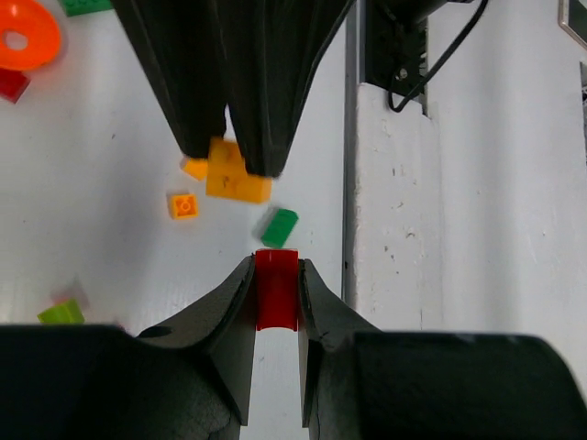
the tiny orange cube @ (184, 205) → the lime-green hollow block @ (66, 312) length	4 inches.
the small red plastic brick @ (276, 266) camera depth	5 inches.
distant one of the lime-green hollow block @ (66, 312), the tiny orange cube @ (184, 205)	The tiny orange cube.
